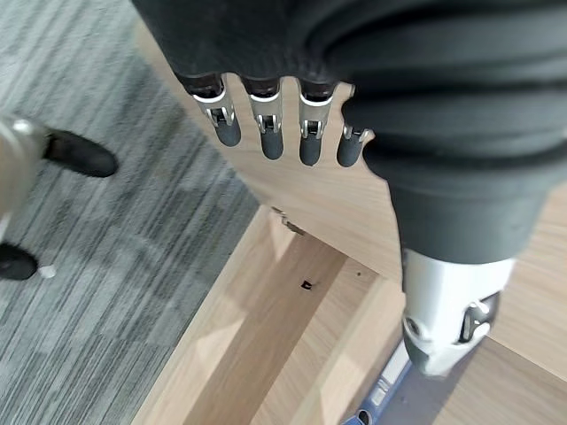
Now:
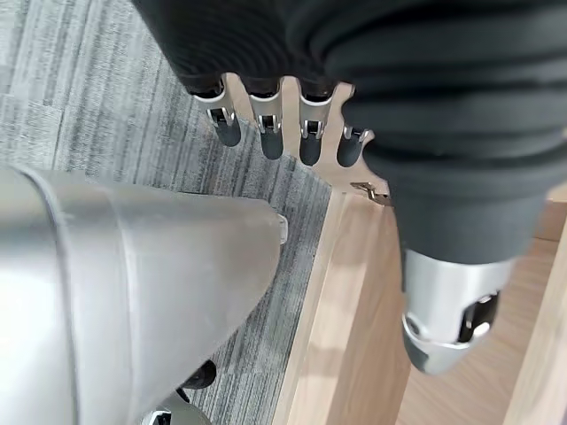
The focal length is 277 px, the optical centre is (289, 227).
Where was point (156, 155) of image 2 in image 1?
[105, 131]
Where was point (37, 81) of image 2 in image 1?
[7, 33]
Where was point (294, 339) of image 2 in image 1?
[193, 319]
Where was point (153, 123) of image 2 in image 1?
[111, 102]
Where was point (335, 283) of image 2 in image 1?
[239, 282]
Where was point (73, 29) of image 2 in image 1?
out of view
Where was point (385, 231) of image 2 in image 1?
[292, 250]
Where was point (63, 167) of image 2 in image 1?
[9, 116]
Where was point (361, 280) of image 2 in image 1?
[262, 284]
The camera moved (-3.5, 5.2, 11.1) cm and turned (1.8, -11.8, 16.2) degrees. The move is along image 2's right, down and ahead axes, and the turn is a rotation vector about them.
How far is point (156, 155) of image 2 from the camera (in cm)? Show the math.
In image 1: (105, 131)
Lens distortion: small
Corrected for the turn = (105, 131) rotated by (-1.8, 11.8, -16.2) degrees = (163, 192)
Disparity in y = 192 - 155 = 37 px
Pixels from centre = 192 - 227 = -35 px
Depth = (focal length * move down - pixels from centre * move ahead) / disparity = (277 * 5.2 - (-35) * 11.1) / 37 = (1440.4 - (-388.5)) / 37 = 1828.9 / 37 = 49.4 cm
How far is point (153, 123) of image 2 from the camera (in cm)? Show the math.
In image 1: (111, 102)
Lens distortion: small
Corrected for the turn = (111, 102) rotated by (-1.8, 11.8, -16.2) degrees = (162, 166)
Disparity in y = 166 - 123 = 43 px
Pixels from centre = 166 - 227 = -61 px
Depth = (focal length * move down - pixels from centre * move ahead) / disparity = (277 * 5.2 - (-61) * 11.1) / 43 = (1440.4 - (-677.1)) / 43 = 2117.5 / 43 = 49.2 cm
